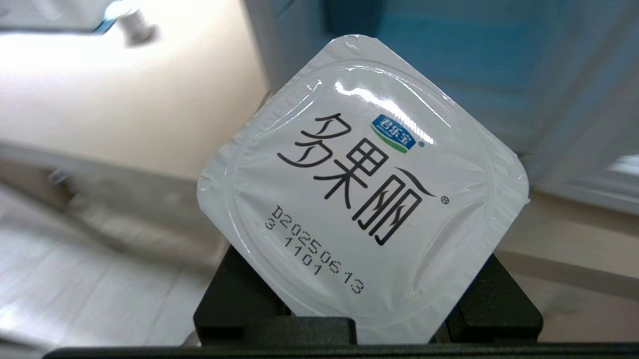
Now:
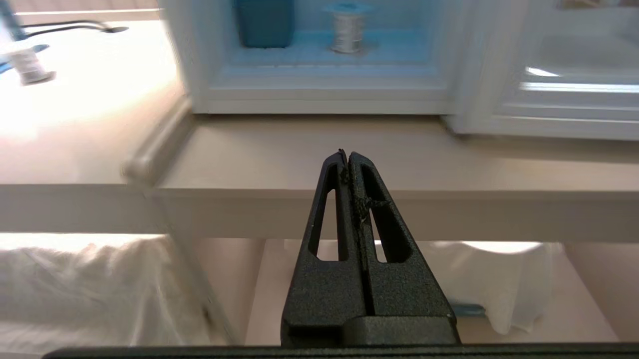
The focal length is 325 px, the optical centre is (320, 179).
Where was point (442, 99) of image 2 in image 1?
[522, 143]
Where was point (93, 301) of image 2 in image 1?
[189, 218]
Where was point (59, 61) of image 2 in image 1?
[156, 10]
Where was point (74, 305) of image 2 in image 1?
[176, 217]
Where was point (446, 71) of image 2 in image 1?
[536, 118]
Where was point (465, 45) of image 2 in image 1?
[562, 111]
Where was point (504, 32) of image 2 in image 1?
[607, 124]
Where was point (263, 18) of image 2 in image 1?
[351, 10]
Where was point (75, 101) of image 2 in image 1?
[174, 72]
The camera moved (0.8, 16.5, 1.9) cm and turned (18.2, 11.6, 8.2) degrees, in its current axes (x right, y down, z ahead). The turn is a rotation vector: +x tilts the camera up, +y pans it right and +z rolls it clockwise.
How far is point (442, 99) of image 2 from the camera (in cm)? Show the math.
Same point in image 1: (522, 143)
Lens distortion: small
Corrected for the turn = (522, 143) rotated by (-18.2, -11.6, -8.2) degrees = (441, 224)
Disparity in y = 224 - 99 = 125 px
Pixels from centre = 224 - 179 = 45 px
Depth = (focal length · move down - pixels from centre · move ahead) / disparity = (325 · 16.5 - 45 · 1.9) / 125 = (5362.5 - 85.5) / 125 = 5277 / 125 = 42.2 cm
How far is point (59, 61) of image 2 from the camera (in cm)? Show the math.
Same point in image 1: (156, 10)
Lens distortion: small
Corrected for the turn = (156, 10) rotated by (-18.2, -11.6, -8.2) degrees = (68, 142)
Disparity in y = 142 - 61 = 81 px
Pixels from centre = 142 - 179 = -37 px
Depth = (focal length · move down - pixels from centre · move ahead) / disparity = (325 · 16.5 - (-37) · 1.9) / 81 = (5362.5 - (-70.3)) / 81 = 5432.8 / 81 = 67.1 cm
